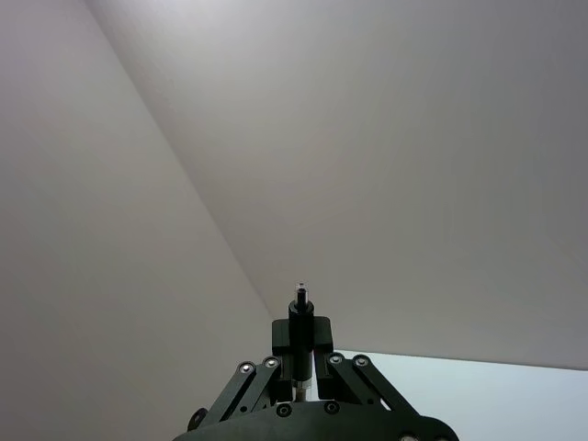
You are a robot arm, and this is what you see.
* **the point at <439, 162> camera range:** 17 in
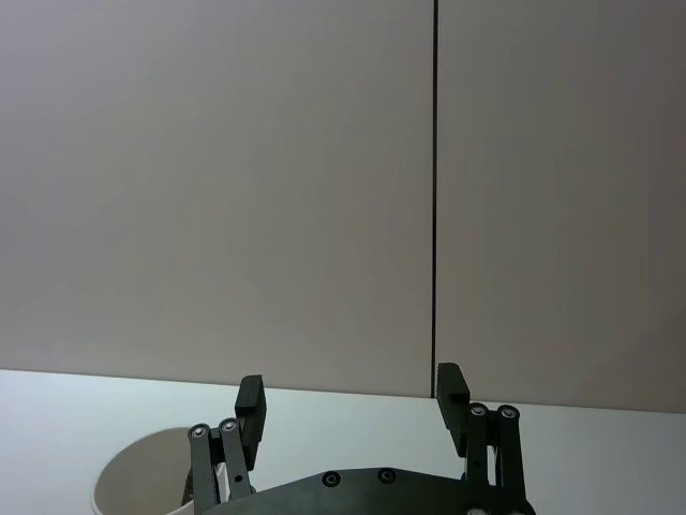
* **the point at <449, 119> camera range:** 16 in
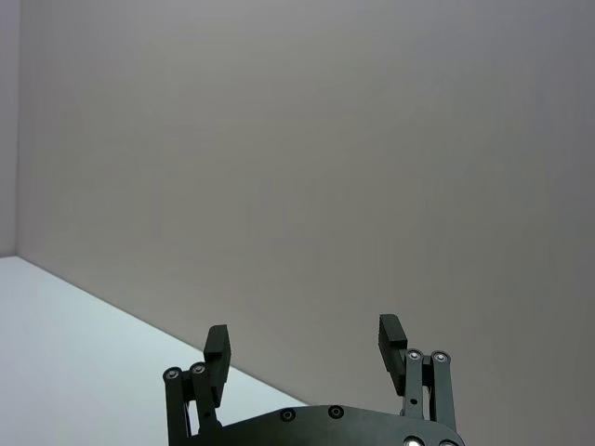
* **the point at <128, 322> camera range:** 22 in
